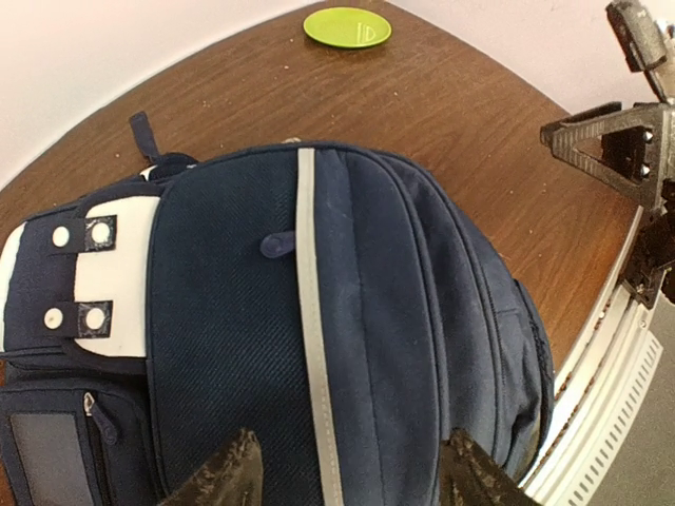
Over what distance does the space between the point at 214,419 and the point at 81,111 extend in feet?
1.833

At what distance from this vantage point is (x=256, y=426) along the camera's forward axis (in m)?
0.153

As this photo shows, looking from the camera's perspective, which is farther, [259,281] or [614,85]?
[614,85]

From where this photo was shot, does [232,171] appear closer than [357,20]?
Yes

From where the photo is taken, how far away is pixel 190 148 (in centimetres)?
40.8

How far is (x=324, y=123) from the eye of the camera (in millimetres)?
434

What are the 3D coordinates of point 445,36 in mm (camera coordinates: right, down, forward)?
(189, -433, 562)

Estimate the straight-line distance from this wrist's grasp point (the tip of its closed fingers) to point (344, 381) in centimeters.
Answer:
6.1

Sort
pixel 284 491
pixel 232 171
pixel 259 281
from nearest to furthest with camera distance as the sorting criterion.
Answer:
pixel 284 491 → pixel 259 281 → pixel 232 171

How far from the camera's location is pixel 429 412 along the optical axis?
145mm

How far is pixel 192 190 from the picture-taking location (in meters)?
0.202

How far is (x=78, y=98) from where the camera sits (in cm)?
41.0

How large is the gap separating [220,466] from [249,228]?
136 millimetres

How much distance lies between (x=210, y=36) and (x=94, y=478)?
2.136 feet

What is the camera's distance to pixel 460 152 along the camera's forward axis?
430 mm

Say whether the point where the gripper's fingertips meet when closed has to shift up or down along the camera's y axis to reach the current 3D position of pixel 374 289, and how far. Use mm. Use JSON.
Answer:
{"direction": "up", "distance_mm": 41}

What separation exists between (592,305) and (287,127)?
440 millimetres

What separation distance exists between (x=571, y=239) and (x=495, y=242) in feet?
0.387

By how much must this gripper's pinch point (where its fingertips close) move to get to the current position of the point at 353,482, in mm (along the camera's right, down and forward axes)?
(2, 46, 47)

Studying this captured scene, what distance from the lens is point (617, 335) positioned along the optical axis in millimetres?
337

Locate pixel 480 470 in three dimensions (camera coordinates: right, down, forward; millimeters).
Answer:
(31, 48, 69)

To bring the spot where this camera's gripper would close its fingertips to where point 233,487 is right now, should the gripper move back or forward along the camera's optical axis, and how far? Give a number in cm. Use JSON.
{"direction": "back", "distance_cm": 1.8}

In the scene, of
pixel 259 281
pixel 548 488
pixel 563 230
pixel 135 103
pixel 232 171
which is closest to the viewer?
pixel 259 281

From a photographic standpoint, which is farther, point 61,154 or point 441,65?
point 441,65

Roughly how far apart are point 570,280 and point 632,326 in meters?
0.113

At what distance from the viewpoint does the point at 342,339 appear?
159mm

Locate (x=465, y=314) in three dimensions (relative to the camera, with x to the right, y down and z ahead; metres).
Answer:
(0.058, 0.025, 0.164)
